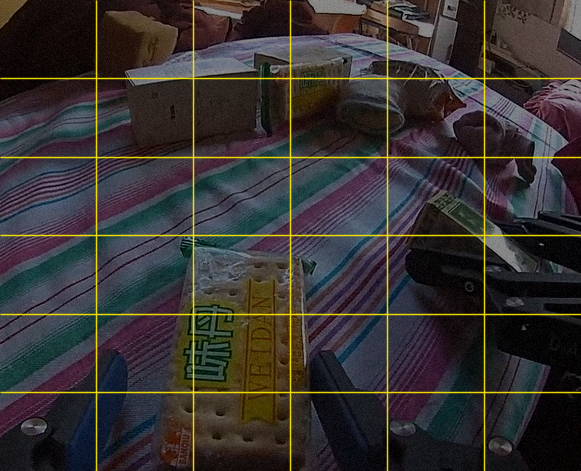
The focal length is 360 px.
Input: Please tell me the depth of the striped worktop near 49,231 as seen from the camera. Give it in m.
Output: 0.165
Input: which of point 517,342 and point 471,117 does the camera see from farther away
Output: point 471,117
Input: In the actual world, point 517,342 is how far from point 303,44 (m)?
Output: 0.572
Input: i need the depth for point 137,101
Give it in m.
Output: 0.221
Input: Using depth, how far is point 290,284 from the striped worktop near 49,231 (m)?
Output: 0.136
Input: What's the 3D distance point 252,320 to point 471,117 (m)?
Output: 0.299
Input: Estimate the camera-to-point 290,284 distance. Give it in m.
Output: 0.137
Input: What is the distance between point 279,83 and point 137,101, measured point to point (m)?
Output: 0.107
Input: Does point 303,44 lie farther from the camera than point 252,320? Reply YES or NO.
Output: YES
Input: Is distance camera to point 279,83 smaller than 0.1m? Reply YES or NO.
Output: NO
